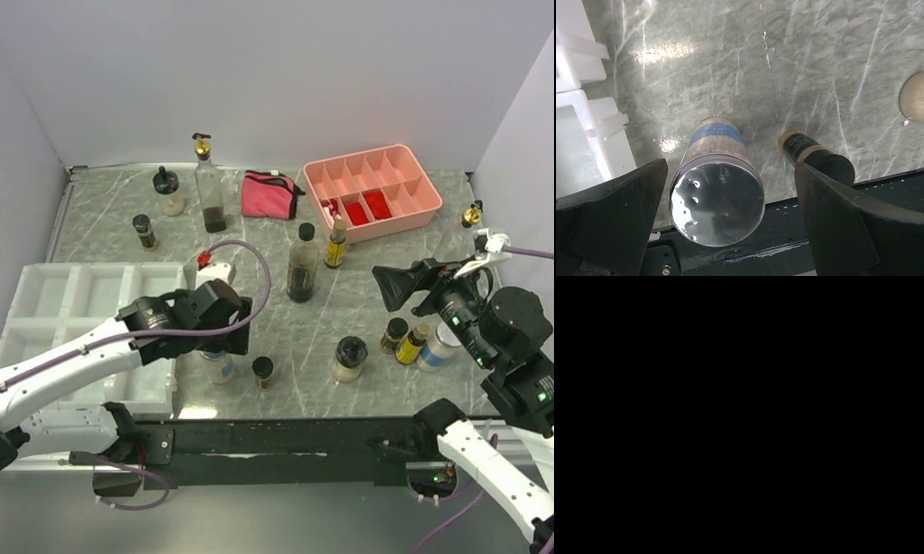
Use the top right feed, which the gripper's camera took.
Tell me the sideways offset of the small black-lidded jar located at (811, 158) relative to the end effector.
0.069 m to the right, more or less.
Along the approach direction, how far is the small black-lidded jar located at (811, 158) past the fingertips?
0.031 m more.
